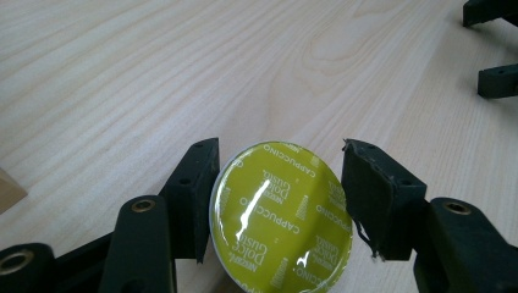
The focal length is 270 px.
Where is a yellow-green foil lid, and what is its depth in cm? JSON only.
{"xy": [281, 232], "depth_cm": 7.4}
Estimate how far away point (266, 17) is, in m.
0.195
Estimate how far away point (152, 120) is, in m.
0.136
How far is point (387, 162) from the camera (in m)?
0.079
